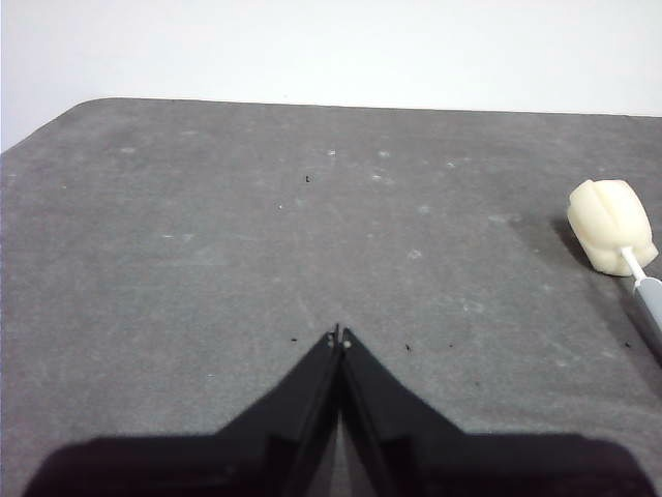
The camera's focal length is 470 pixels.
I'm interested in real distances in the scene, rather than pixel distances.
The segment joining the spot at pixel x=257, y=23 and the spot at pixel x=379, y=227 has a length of 41.8 centimetres.
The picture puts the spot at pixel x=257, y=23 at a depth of 67.0 centimetres.
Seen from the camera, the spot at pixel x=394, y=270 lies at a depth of 36.6 centimetres.
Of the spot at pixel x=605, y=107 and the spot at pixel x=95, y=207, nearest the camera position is the spot at pixel x=95, y=207.
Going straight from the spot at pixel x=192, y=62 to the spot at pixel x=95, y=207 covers 35.7 centimetres.
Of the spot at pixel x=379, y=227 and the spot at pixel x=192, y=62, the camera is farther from the spot at pixel x=192, y=62.
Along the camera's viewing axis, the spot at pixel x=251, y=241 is 39.2 centimetres out.
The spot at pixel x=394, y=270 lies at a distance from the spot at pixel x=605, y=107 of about 59.1 centimetres.
